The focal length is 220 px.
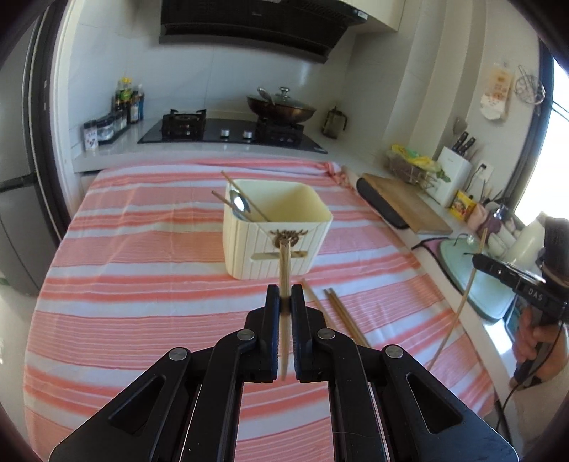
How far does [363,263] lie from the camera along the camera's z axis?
18.03 inches

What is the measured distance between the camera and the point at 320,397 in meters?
0.231

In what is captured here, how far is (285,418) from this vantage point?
0.661ft

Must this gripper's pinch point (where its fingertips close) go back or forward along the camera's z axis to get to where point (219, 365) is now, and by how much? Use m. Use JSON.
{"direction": "back", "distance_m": 0.072}

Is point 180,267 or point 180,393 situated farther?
point 180,267

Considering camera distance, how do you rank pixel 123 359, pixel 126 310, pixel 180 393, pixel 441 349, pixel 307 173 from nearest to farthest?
pixel 180 393, pixel 123 359, pixel 126 310, pixel 441 349, pixel 307 173

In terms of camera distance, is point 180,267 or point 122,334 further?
point 180,267

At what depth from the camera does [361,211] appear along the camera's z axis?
25.03 inches

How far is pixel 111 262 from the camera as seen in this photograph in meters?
0.305

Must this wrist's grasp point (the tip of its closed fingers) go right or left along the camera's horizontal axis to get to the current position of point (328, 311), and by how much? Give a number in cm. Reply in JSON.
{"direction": "right", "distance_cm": 7.7}

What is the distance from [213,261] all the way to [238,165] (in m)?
0.385

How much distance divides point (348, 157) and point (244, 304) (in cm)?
83.2

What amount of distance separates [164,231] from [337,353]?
0.423 m

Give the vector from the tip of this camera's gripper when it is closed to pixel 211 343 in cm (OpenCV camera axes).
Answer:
(-9.7, 11.3, 13.4)

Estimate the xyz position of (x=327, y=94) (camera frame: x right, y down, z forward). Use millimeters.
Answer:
(268, -840, 1101)

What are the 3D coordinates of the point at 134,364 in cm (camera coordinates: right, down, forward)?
(-19.5, 17.1, 20.2)

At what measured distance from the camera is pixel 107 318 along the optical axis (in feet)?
0.767

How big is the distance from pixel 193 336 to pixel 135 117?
1072mm

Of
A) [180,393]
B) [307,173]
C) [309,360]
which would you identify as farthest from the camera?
[307,173]

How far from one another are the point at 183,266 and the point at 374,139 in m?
0.973

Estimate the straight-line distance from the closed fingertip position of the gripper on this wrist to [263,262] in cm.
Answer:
21.7

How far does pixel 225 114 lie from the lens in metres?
1.041

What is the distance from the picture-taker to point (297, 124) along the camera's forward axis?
896 millimetres

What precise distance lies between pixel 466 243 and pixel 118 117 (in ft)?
4.509

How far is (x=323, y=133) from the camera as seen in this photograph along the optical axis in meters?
1.184

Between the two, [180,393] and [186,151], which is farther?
[186,151]

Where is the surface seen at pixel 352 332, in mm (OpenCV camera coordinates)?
(115, 158, 321)
